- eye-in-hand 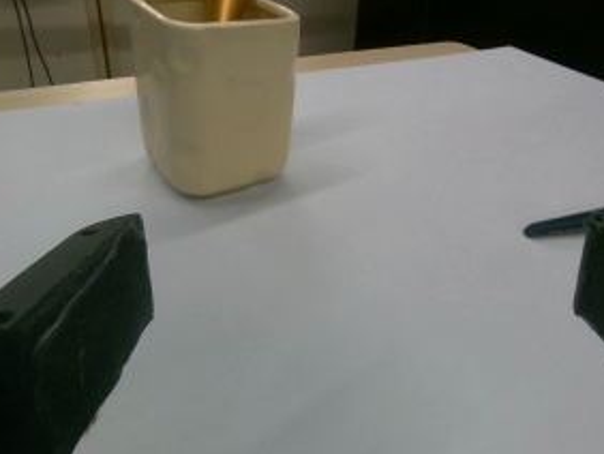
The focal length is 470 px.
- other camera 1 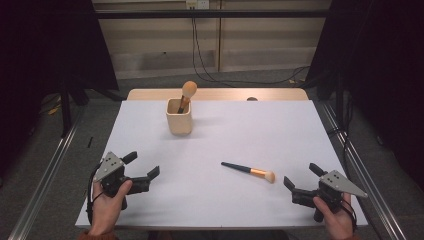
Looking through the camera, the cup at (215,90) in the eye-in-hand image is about 0.251 metres away.
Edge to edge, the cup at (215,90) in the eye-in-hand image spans 0.093 metres.
